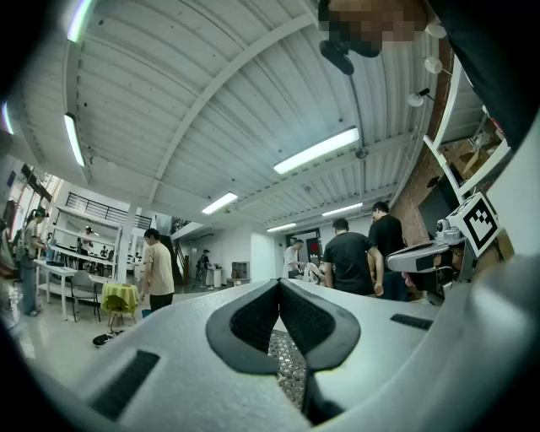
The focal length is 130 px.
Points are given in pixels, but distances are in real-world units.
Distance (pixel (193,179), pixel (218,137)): 121 cm
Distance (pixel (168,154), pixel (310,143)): 217 cm
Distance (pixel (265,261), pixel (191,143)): 428 cm
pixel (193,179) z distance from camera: 234 cm
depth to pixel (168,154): 147 cm
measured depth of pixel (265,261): 467 cm
